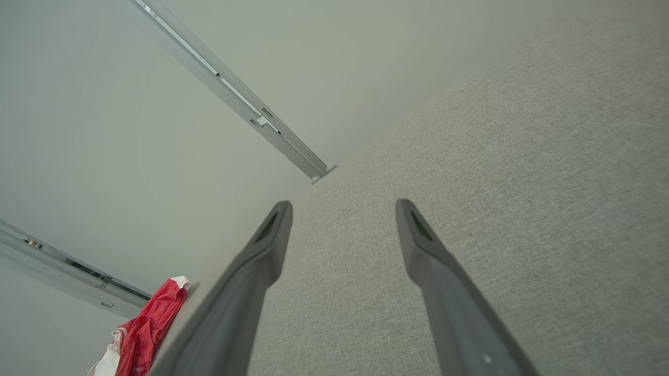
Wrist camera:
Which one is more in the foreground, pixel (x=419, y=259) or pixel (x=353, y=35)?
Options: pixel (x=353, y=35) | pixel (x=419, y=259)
pixel (x=419, y=259)

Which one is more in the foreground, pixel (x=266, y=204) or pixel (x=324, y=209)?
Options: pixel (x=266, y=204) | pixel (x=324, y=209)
pixel (x=324, y=209)

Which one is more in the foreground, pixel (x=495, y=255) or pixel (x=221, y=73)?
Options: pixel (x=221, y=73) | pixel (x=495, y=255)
pixel (x=495, y=255)

